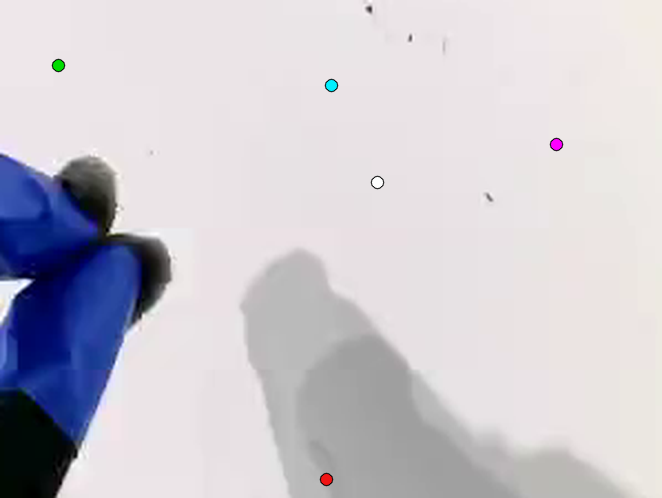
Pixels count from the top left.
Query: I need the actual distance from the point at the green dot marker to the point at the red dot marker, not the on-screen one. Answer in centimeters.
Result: 12.2 cm
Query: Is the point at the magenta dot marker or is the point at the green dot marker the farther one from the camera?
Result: the point at the green dot marker
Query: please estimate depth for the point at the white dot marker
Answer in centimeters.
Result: 13.6 cm
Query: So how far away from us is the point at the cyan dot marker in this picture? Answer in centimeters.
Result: 14.3 cm
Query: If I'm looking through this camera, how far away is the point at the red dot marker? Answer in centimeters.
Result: 14.1 cm
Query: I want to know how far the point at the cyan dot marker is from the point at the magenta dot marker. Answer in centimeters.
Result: 3.9 cm
